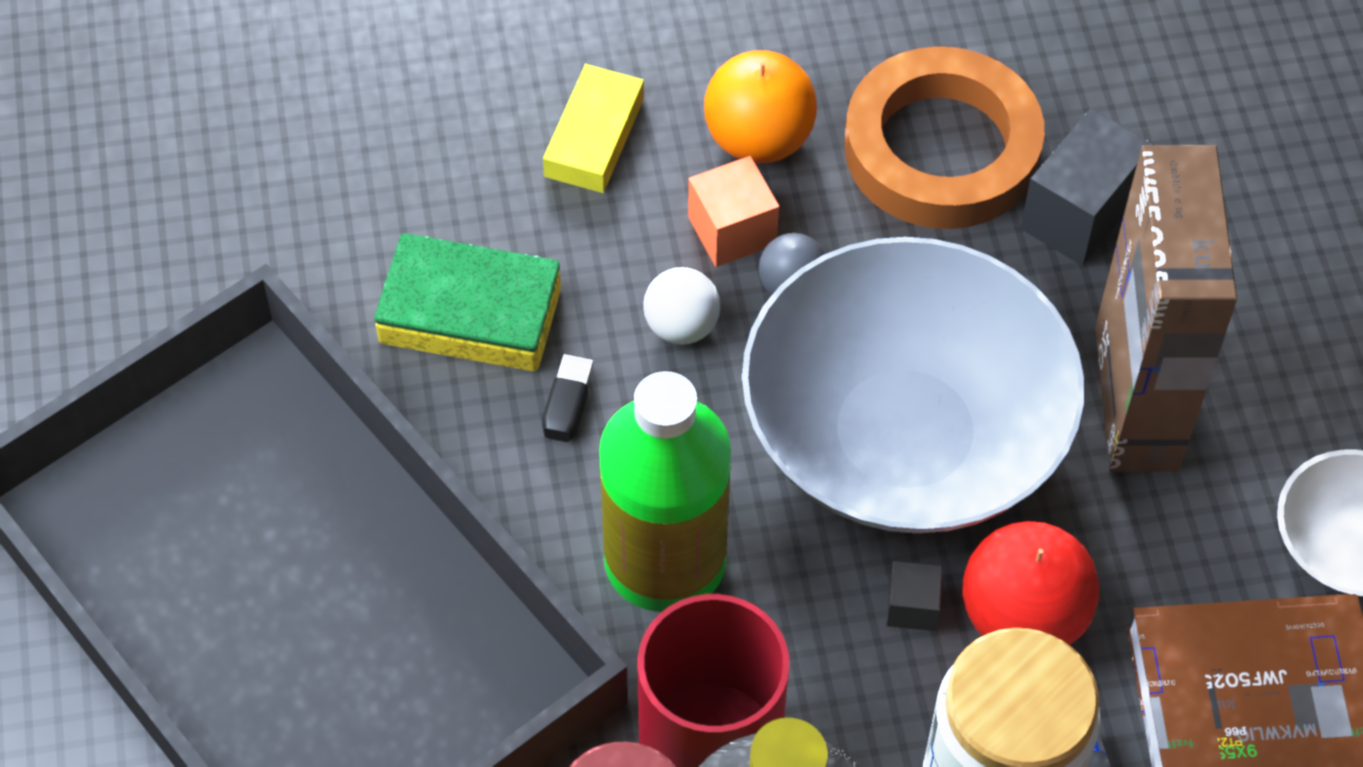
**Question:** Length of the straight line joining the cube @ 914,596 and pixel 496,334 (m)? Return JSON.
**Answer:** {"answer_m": 0.28}

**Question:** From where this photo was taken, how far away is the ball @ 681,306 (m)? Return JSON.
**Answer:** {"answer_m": 1.46}

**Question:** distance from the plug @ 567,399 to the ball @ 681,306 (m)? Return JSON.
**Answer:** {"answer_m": 0.08}

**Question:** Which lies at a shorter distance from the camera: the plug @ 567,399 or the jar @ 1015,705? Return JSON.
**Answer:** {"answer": "jar"}

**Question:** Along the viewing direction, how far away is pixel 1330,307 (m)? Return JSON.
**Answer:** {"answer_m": 1.51}

